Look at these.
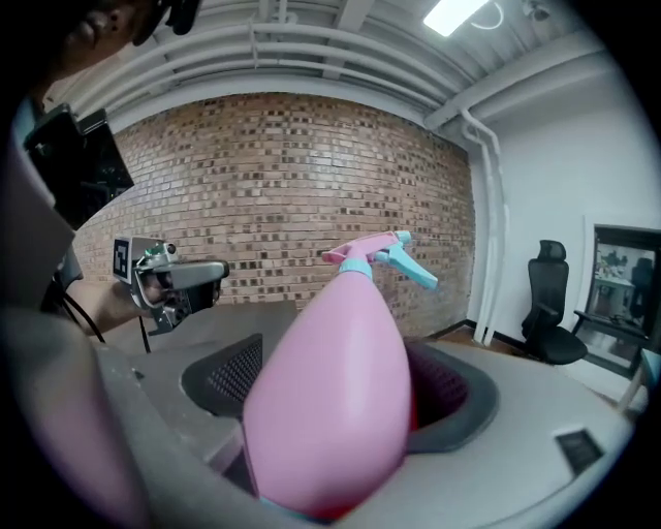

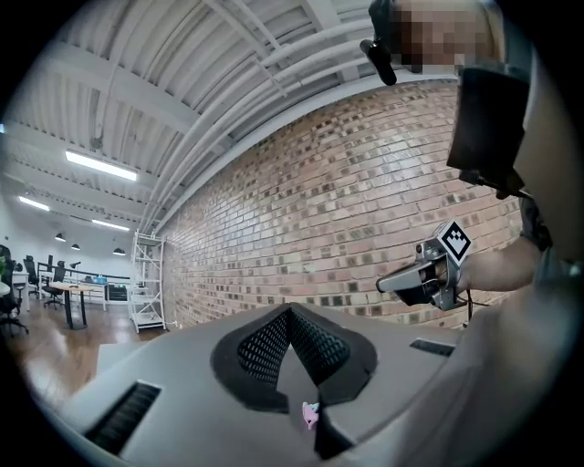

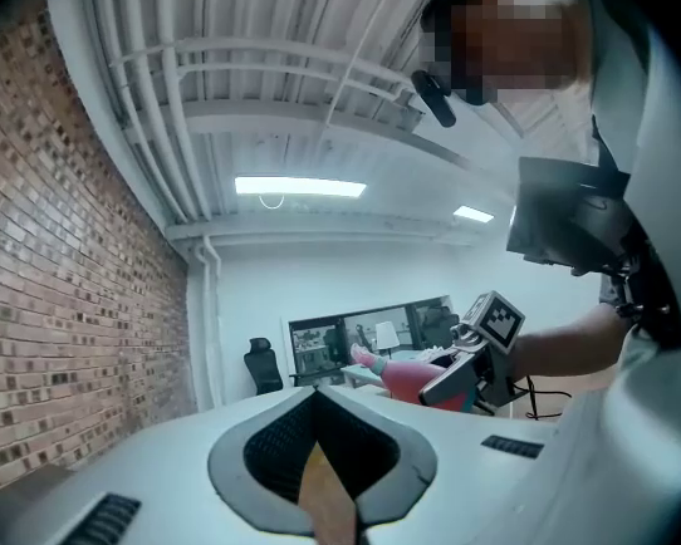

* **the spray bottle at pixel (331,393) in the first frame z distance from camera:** 3.9 cm
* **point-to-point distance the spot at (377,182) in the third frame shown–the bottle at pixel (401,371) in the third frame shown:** 255.9 cm
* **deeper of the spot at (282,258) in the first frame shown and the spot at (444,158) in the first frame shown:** the spot at (444,158) in the first frame shown
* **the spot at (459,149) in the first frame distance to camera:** 138.1 cm
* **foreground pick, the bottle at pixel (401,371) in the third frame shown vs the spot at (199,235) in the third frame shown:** the bottle at pixel (401,371) in the third frame shown
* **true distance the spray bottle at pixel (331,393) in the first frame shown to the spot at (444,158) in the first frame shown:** 215.4 cm
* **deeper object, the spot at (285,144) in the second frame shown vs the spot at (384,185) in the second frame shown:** the spot at (285,144) in the second frame shown
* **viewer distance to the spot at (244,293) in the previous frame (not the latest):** 91.2 cm
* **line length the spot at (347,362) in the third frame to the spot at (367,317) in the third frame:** 80.4 cm
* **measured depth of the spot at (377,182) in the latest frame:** 240.7 cm
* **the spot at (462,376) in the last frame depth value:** 20.3 cm
